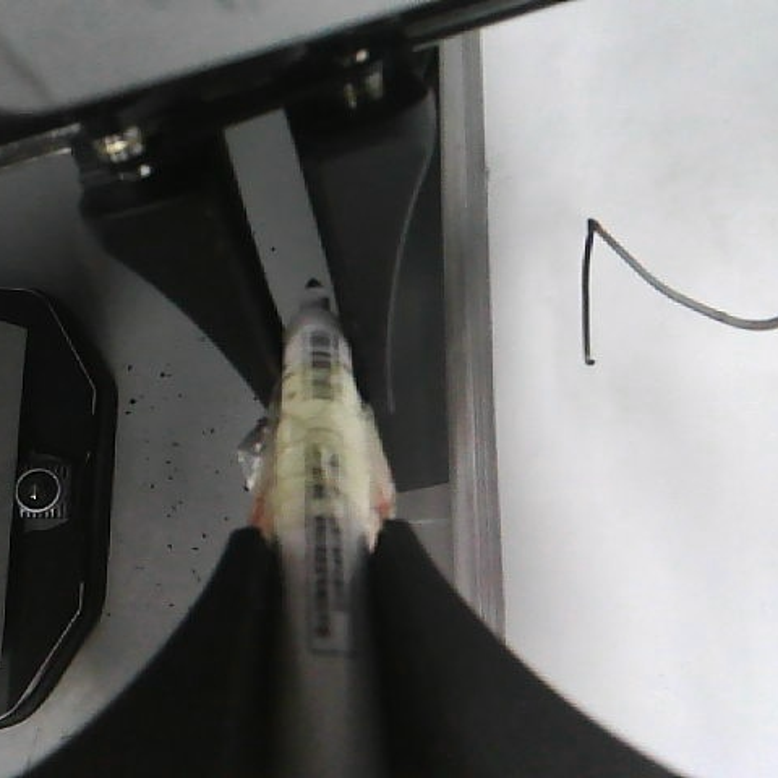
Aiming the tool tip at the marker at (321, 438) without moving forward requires 0.1 cm left and 1.6 cm up.
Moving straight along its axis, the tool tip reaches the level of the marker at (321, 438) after 1.8 cm.
